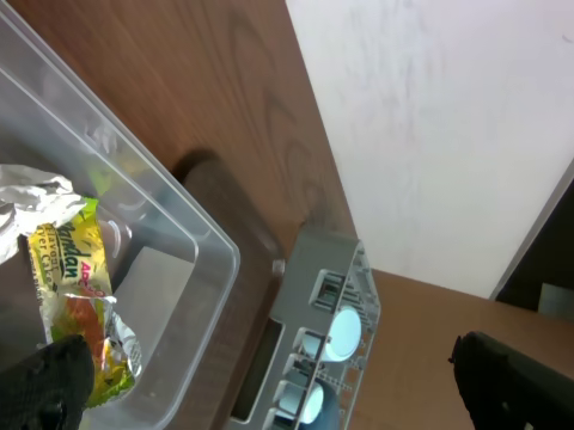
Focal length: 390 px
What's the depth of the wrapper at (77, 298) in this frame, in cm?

20.1 cm

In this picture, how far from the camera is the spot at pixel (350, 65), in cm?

51.8 cm

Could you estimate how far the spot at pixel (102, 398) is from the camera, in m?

0.180 m

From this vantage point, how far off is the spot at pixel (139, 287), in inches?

11.6 in

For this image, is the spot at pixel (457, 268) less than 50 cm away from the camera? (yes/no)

no

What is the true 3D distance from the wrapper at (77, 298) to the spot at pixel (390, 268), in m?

1.076 m

